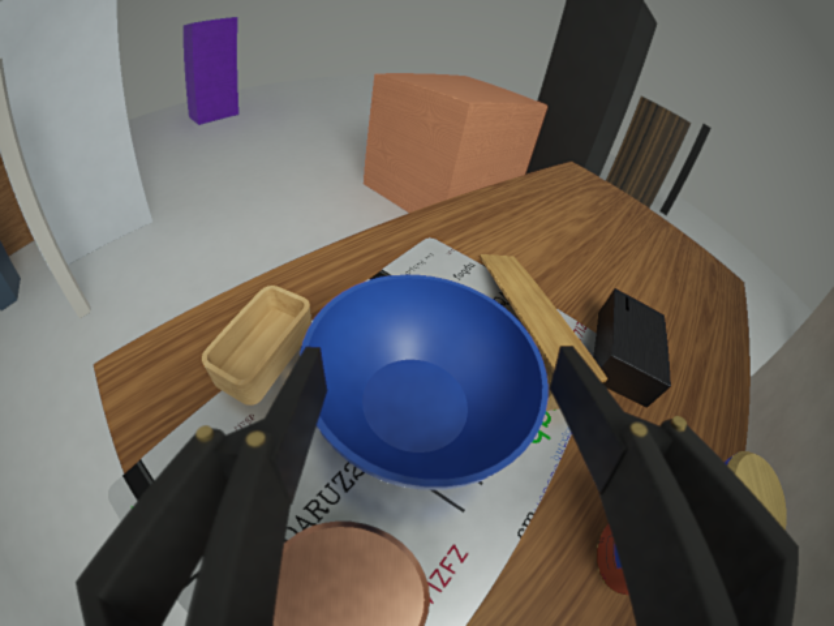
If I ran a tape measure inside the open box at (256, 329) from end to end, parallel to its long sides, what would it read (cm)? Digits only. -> 8.3
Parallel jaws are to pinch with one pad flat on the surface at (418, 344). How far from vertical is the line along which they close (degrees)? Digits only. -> 40
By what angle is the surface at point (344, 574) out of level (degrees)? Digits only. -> 0
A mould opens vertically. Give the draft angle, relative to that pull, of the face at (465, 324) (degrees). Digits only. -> 31
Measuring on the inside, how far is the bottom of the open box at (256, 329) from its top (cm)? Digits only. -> 2.5
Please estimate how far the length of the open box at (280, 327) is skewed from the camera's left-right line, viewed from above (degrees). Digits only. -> 69
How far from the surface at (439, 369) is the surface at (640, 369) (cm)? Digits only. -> 17.7
